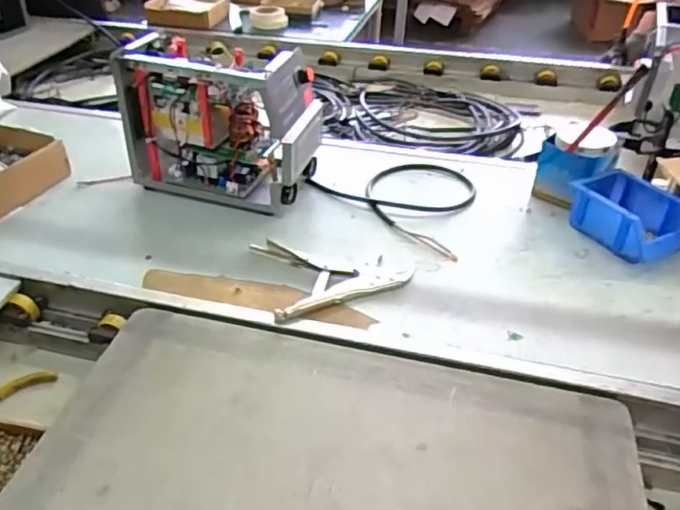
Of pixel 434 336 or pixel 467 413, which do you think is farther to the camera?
pixel 434 336

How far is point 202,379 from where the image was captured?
67.1 centimetres

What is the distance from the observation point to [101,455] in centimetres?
58.8

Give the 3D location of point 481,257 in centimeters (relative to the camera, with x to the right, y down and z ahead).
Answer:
(20.5, 0.4, 88.1)

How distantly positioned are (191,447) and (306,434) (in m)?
0.119

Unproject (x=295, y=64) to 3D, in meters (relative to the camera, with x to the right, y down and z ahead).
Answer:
(-0.067, -0.284, 0.883)

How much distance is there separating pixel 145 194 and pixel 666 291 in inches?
31.26

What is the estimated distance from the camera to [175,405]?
64.2 cm

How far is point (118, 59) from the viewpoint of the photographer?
85.4 centimetres

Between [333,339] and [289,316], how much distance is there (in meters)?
0.063

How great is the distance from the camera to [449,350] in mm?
728

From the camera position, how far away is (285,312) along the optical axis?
744 mm

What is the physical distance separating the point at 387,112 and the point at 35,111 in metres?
0.780

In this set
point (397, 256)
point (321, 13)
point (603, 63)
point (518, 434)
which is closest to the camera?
point (518, 434)

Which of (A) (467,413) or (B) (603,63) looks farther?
(B) (603,63)

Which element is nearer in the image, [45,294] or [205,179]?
[45,294]

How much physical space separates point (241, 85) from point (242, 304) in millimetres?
318

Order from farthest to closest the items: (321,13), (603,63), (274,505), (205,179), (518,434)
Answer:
(321,13) > (603,63) > (205,179) > (518,434) > (274,505)

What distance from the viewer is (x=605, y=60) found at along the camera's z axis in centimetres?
164.3

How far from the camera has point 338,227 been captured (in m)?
0.917

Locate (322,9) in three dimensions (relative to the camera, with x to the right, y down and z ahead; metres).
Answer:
(-0.057, -0.790, 1.903)

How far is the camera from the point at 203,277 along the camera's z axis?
812 mm

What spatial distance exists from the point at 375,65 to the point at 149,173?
871mm
